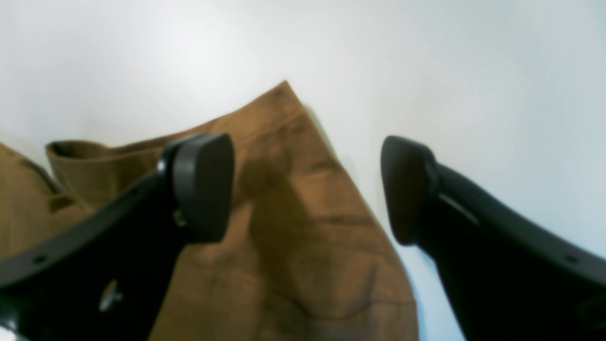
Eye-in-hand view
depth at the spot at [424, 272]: 15.3 cm
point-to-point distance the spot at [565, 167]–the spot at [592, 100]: 4.1 cm
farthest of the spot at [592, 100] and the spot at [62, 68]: the spot at [62, 68]
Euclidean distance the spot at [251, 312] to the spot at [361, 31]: 18.2 cm
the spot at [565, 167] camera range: 14.5 cm
